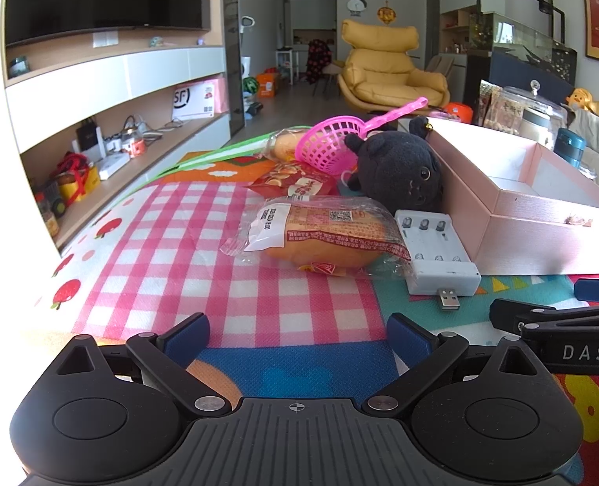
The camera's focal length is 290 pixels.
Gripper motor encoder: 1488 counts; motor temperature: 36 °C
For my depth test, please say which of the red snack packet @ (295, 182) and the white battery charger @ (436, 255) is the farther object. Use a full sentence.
Of the red snack packet @ (295, 182) and the white battery charger @ (436, 255), the one with the larger depth is the red snack packet.
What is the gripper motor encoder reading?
1488 counts
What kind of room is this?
A living room in a home
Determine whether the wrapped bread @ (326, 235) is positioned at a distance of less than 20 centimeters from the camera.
yes
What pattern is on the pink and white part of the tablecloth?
It has a checked gingham pattern.
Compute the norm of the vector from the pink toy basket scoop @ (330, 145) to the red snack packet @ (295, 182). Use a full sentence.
A straight line from the pink toy basket scoop @ (330, 145) to the red snack packet @ (295, 182) would be 5.2 centimeters long.
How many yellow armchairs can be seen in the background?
There is one yellow armchair.
